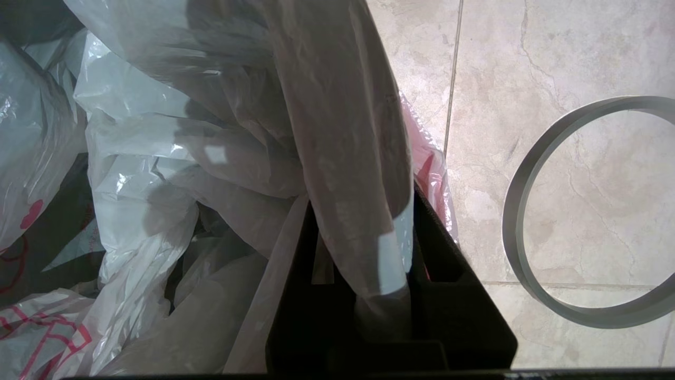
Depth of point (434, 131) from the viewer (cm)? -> Approximately 30.4 cm.
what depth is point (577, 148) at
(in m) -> Approximately 0.307 m.
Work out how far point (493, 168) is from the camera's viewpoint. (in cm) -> Approximately 31.1 cm.
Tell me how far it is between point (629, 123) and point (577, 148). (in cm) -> Approximately 5.2 cm.
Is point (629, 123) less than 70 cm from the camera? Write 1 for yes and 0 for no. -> 1
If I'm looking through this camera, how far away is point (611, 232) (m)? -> Approximately 0.318 m.
